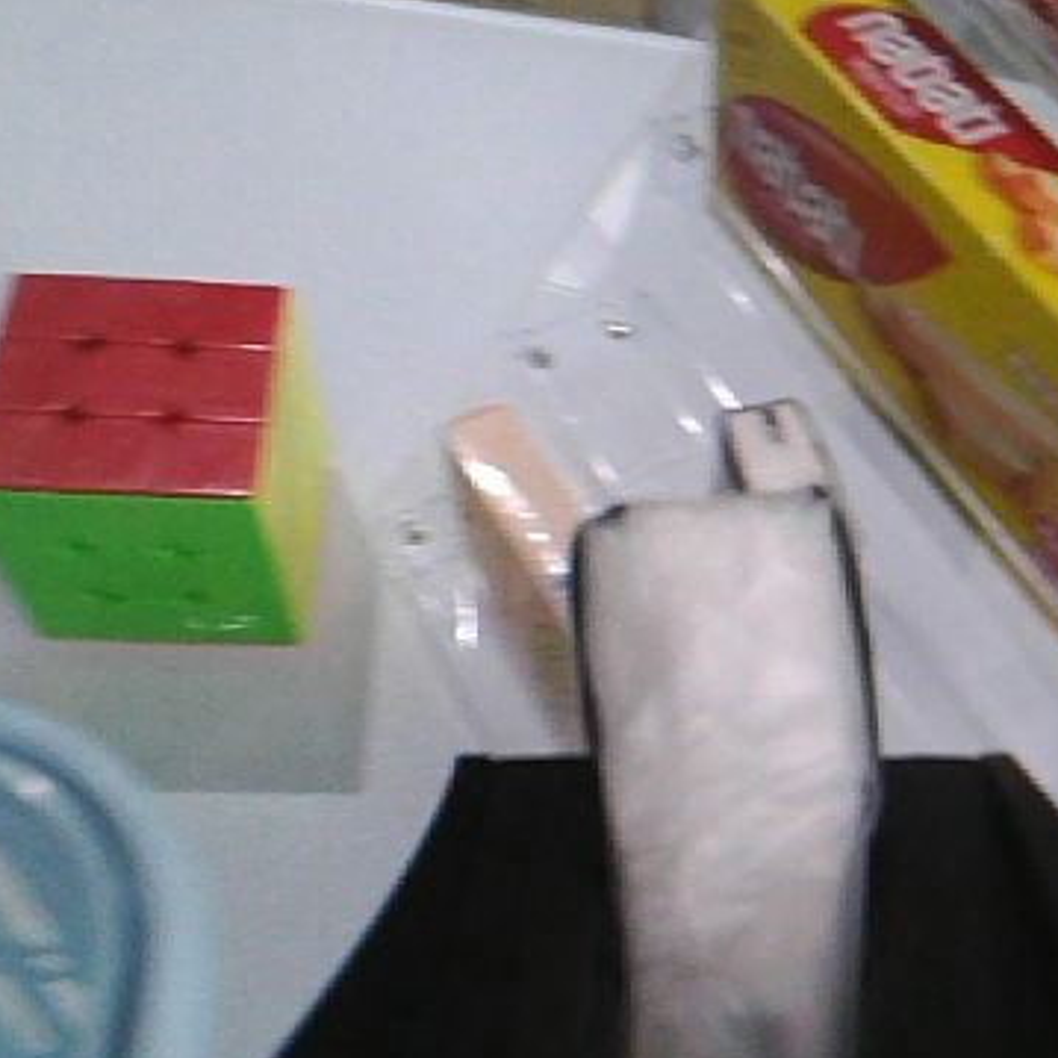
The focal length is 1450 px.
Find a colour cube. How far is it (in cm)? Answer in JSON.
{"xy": [145, 449], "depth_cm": 44.7}
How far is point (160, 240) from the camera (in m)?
0.623
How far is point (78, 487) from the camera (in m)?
0.437
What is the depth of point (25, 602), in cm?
48.6
